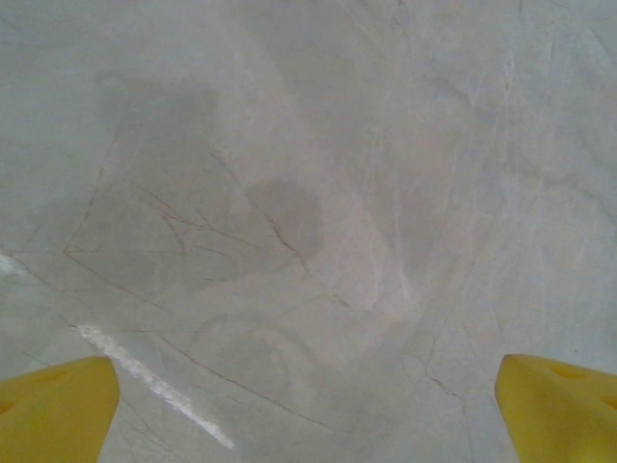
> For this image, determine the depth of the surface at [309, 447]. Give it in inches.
6.4 inches, roughly.
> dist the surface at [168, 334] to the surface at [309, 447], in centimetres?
Roughly 8.3 centimetres.
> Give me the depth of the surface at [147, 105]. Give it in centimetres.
About 10.8 centimetres.
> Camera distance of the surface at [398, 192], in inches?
The depth is 5.7 inches.
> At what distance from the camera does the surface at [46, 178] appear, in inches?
4.1 inches, roughly.
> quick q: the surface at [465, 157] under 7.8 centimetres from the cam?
No
